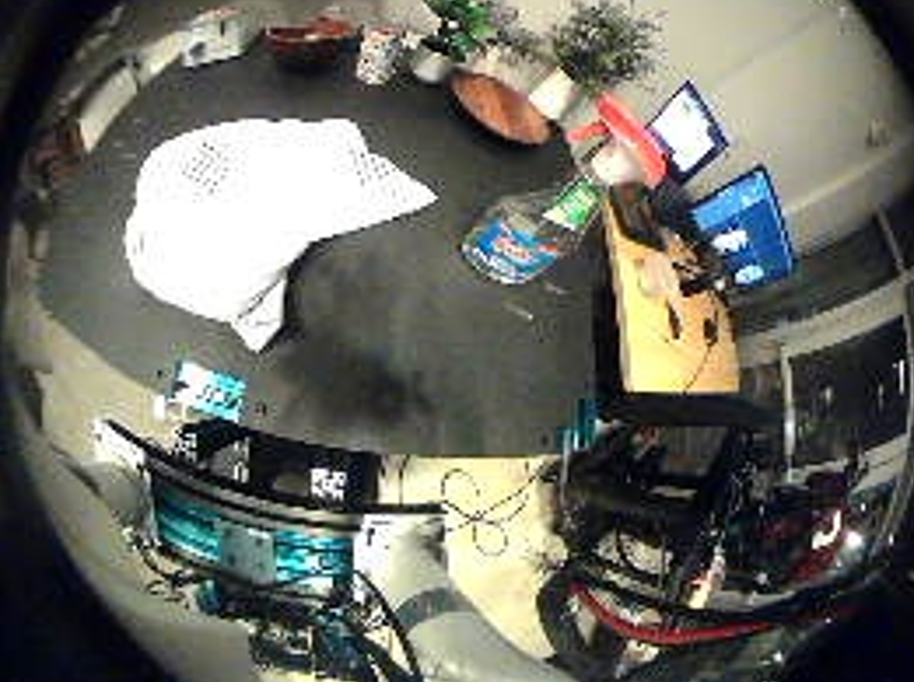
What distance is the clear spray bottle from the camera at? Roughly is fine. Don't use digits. thirty-one centimetres
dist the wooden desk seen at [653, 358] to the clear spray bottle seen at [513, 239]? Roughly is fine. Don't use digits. fifty-three centimetres
